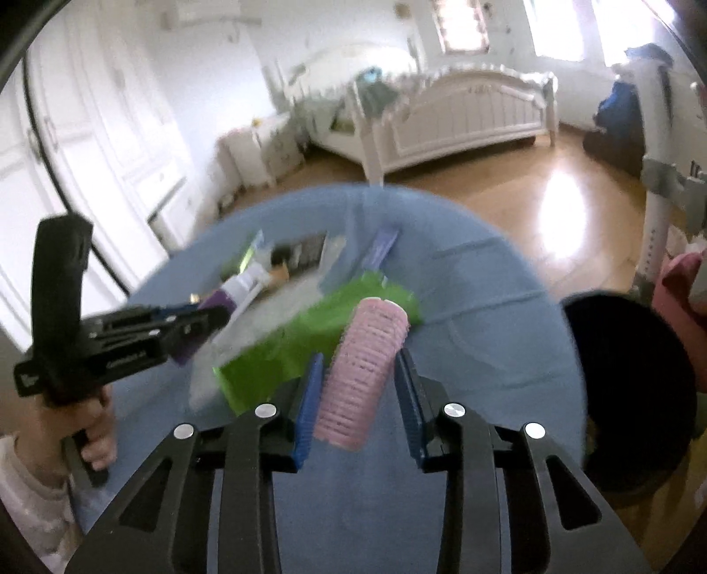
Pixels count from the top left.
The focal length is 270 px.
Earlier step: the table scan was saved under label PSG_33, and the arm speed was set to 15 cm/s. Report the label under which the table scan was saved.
PSG_33
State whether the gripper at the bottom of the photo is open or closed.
The gripper is open, with its two fingers held apart.
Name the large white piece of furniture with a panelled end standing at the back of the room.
A bed
Could you work out the distance between the pink ribbed hair roller near [365, 371] and the spot at [449, 377]?
7 centimetres
nearer the camera? the spot at [235, 153] or the spot at [349, 502]
The spot at [349, 502]
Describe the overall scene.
A round table with a blue-grey cover stands in a bright bedroom with white furniture and a shiny wooden floor. Several small items lie on the table, including something flat and bright green, and a dark gripper reaches in from the bottom. On the left, a hand holds another black gripper-like device.
Does the camera see the spot at [305, 81] from a shorter distance than the pink ribbed hair roller near [365, 371]?
No
How far into the scene is the spot at [491, 359], counting from the camera?
15 centimetres
